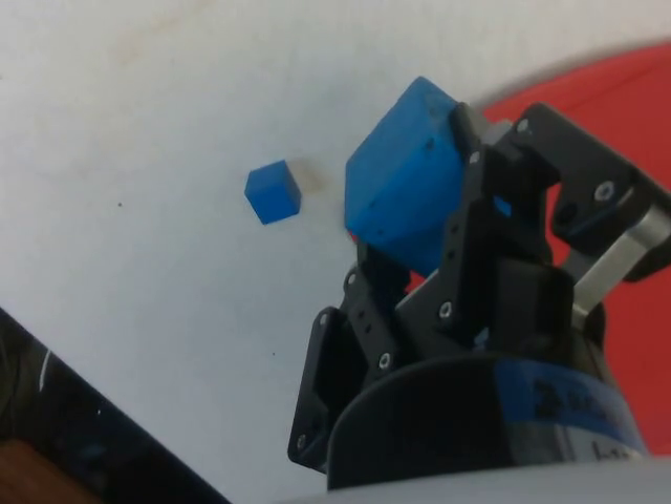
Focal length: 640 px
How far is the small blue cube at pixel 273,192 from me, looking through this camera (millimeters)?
432 mm.
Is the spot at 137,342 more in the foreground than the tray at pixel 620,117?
No.
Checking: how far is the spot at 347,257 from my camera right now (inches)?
19.6 in.
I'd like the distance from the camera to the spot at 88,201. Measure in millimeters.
481 mm.
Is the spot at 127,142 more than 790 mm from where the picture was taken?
No.
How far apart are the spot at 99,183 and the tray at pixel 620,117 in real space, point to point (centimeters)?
36.2 cm.
